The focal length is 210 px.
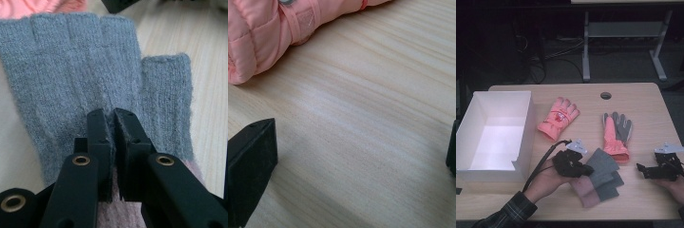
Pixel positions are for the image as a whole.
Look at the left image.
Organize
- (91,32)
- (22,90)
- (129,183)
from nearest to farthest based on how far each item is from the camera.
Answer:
(129,183), (22,90), (91,32)

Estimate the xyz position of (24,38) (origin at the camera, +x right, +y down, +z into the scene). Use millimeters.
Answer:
(-50, -42, 114)

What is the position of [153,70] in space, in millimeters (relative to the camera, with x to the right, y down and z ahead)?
(24, -27, 139)

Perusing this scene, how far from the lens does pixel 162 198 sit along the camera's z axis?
0.206 ft

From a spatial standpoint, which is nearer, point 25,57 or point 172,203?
point 172,203

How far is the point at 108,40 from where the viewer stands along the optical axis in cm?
13.6

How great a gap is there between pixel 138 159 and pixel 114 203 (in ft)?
0.089

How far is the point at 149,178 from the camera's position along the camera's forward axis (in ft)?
0.241

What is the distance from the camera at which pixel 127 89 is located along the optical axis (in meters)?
0.128

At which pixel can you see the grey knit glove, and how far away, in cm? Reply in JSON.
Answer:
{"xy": [79, 70], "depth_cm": 12.1}

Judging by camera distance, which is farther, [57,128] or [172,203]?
[57,128]

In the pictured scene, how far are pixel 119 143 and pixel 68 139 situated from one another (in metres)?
0.034

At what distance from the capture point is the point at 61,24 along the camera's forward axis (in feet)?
0.416

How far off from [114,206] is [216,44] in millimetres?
257

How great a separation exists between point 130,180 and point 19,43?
0.091m

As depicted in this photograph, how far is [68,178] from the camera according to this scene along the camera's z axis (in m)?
0.062

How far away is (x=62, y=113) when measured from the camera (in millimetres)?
114

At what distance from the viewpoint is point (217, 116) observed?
0.744ft
